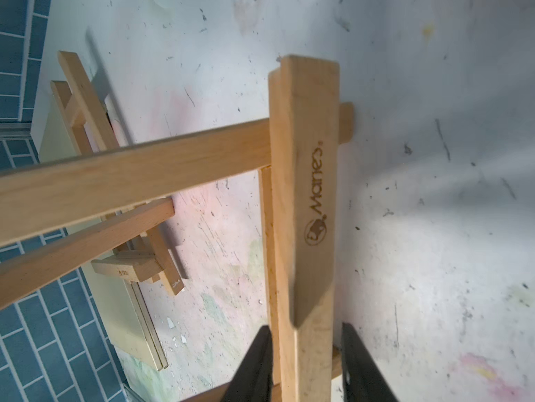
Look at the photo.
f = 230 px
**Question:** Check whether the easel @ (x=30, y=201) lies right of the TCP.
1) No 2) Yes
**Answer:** 1

